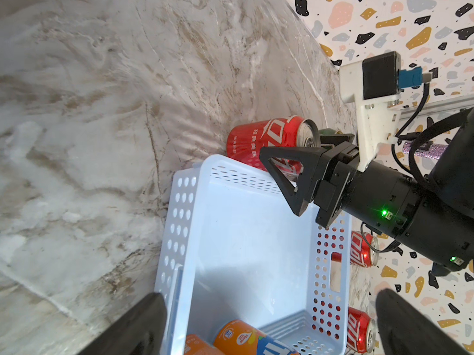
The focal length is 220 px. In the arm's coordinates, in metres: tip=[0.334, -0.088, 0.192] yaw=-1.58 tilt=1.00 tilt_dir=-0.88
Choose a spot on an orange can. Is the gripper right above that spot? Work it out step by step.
Orange can: pixel (242, 342)
Where the gripper would land: (128, 248)
Gap right in the picture ≈ 0.107 m
Gap up in the picture ≈ -0.109 m
Picture right, in the arm's axes = (cos(yaw), sin(yaw)) = (cos(-1.58), sin(-1.58)) = (-0.009, -1.000)
Picture up, in the arm's axes = (-sin(yaw), cos(yaw)) = (1.000, -0.009)
Move = gap right × picture right + gap up × picture up = 0.107 × (-0.009, -1.000) + (-0.109) × (1.000, -0.009) = (-0.110, -0.106) m
Goal = tip + move = (0.334, -0.088) + (-0.110, -0.106) = (0.224, -0.194) m
Length of the move = √((-0.110)² + (-0.106)²) = 0.153 m
Lined up (within 0.02 m)? 0.153 ≥ 0.02, so no
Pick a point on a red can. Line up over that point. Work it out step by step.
Red can: pixel (294, 131)
Where the gripper would land: (128, 248)
Gap right in the picture ≈ 0.113 m
Gap up in the picture ≈ 0.110 m
Picture right, in the arm's axes = (cos(yaw), sin(yaw)) = (cos(-1.58), sin(-1.58)) = (-0.009, -1.000)
Picture up, in the arm's axes = (-sin(yaw), cos(yaw)) = (1.000, -0.009)
Move = gap right × picture right + gap up × picture up = 0.113 × (-0.009, -1.000) + 0.110 × (1.000, -0.009) = (0.109, -0.114) m
Goal = tip + move = (0.334, -0.088) + (0.109, -0.114) = (0.443, -0.202) m
Length of the move = √(0.109² + (-0.114)²) = 0.158 m
Already lined up (within 0.02 m)? 0.158 ≥ 0.02, so no
